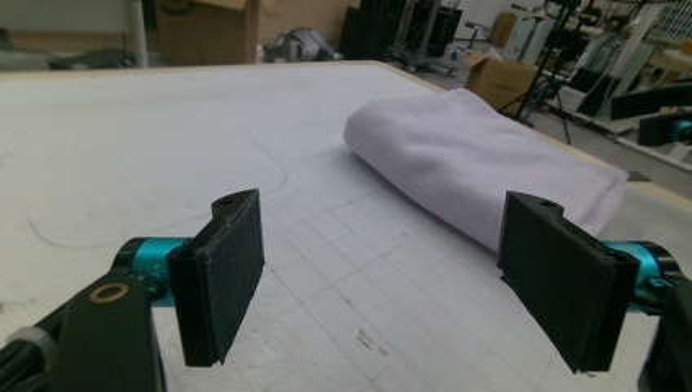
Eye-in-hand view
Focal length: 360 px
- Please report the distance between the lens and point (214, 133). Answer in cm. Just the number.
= 28.5
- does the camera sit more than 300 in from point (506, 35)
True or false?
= False
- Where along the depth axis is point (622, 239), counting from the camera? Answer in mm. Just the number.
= 281
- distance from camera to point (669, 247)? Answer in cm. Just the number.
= 28.7
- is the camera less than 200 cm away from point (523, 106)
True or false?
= False
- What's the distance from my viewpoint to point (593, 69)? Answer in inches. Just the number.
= 111.5
